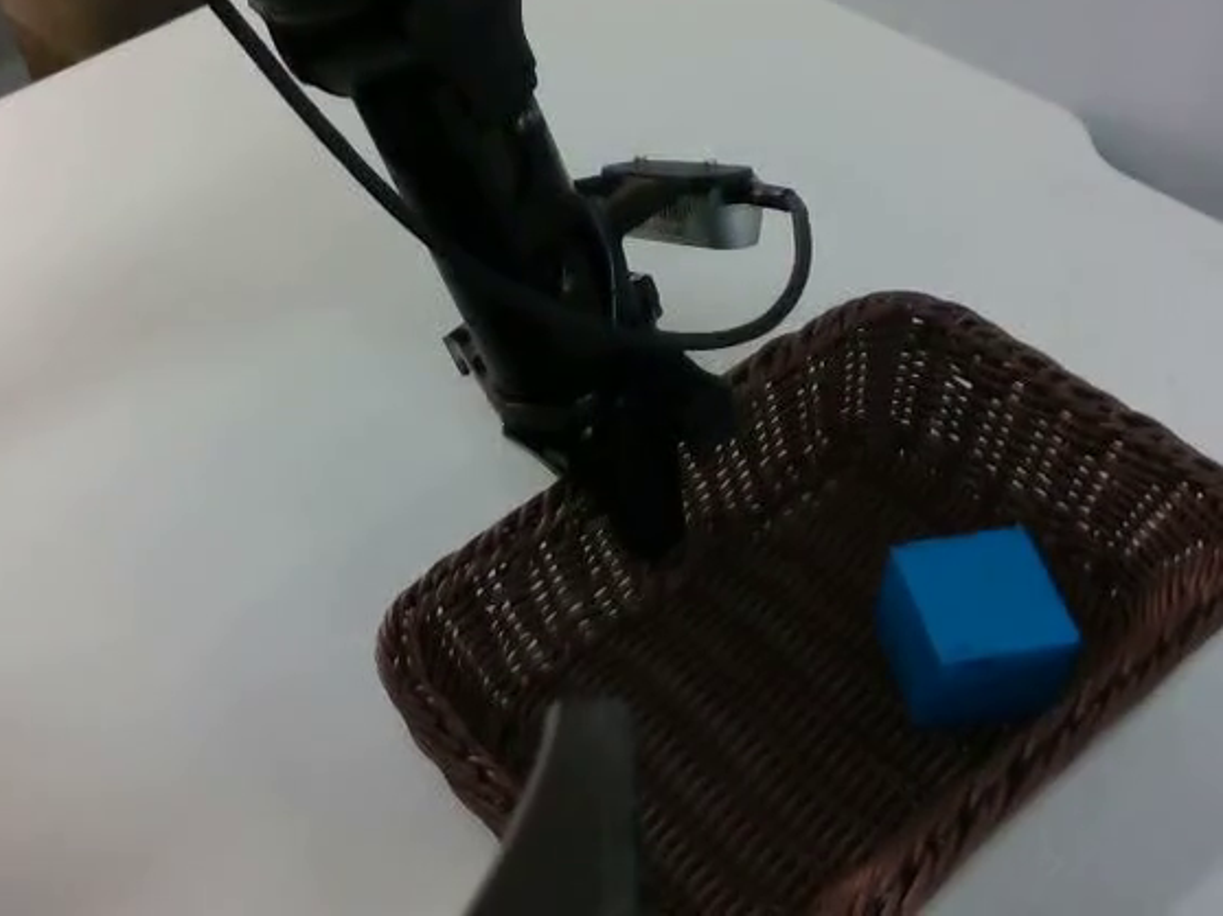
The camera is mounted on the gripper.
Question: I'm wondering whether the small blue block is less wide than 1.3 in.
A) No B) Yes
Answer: A) No

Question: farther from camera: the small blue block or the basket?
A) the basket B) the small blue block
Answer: A) the basket

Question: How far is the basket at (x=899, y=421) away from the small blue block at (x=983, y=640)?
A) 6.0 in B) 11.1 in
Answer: A) 6.0 in

